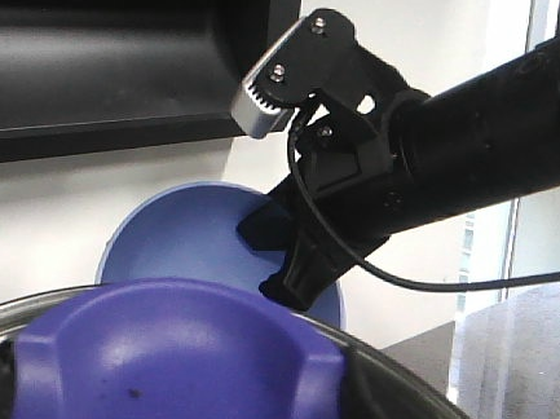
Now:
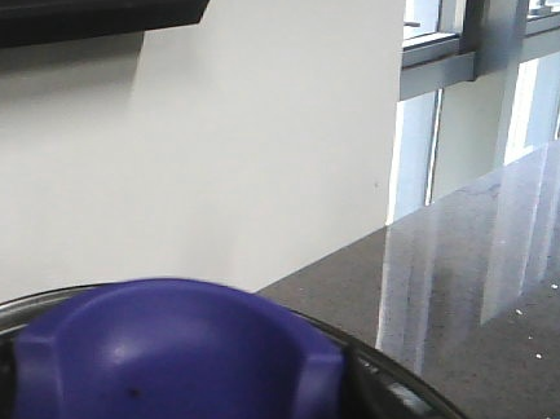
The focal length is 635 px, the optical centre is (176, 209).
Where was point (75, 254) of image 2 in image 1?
hidden
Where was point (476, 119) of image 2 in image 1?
[555, 223]
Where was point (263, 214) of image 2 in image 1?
hidden
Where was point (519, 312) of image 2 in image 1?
out of view
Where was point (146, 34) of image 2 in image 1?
[235, 139]
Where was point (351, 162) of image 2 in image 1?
[419, 258]
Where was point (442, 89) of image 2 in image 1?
hidden
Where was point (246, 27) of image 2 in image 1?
hidden
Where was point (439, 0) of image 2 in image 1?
hidden
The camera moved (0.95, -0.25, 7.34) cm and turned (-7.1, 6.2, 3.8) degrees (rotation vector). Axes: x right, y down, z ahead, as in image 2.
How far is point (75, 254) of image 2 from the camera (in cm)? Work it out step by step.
In image 1: hidden, so can't triangulate
Depth by eye ≈ 51.4 cm
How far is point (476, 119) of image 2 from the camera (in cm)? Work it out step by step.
In image 1: (555, 223)
Lens distortion: small
Corrected for the turn = (555, 223) rotated by (7.1, -6.2, -3.8) degrees = (467, 124)
Disparity in x = 467 - 476 = -9 px, too small to triangulate
Depth by eye ≈ 150.1 cm
